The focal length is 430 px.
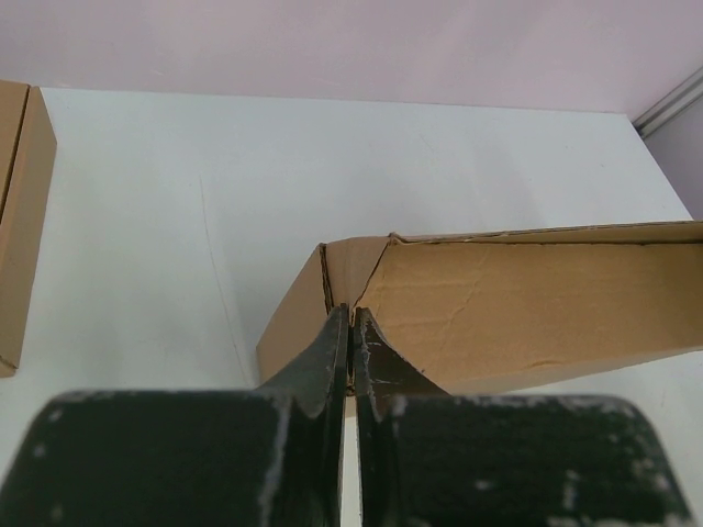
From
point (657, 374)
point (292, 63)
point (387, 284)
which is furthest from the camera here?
point (657, 374)

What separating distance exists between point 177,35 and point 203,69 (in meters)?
0.039

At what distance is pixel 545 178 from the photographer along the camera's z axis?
54.0 cm

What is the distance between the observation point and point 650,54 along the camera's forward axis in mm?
565

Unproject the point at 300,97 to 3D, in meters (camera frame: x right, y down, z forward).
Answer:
(-0.058, -0.179, 0.451)

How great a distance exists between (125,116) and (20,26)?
3.40 inches

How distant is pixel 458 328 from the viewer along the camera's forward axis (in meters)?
0.176

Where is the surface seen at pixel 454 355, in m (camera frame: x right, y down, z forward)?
(0.039, 0.035, 0.171)

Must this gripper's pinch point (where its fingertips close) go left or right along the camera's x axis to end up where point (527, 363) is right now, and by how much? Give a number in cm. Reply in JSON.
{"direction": "right", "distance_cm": 7.5}

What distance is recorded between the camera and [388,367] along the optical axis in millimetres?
92

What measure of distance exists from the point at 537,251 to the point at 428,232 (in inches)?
9.01

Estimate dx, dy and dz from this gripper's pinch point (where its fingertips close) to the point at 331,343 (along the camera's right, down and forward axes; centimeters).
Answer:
(-0.4, 0.1, -4.2)

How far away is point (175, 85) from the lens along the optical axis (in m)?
0.392

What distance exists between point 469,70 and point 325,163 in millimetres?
212

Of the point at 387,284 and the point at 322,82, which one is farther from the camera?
the point at 322,82

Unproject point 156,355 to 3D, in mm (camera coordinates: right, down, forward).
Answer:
(-139, 62, 298)

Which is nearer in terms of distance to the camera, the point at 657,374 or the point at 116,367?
the point at 116,367

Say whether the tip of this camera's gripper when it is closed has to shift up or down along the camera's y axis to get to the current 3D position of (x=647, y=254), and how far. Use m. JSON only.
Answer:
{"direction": "up", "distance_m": 0.025}

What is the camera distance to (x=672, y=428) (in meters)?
0.432

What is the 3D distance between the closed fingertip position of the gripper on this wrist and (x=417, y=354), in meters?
0.035

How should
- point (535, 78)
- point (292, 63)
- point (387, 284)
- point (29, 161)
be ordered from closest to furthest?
1. point (387, 284)
2. point (29, 161)
3. point (292, 63)
4. point (535, 78)

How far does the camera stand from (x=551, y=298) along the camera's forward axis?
19.8 cm

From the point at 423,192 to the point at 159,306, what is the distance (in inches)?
11.04

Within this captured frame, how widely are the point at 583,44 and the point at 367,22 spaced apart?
0.950 ft

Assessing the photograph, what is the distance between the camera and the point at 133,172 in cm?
35.1

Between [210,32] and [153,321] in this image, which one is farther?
[210,32]

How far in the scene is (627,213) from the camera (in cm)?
56.9
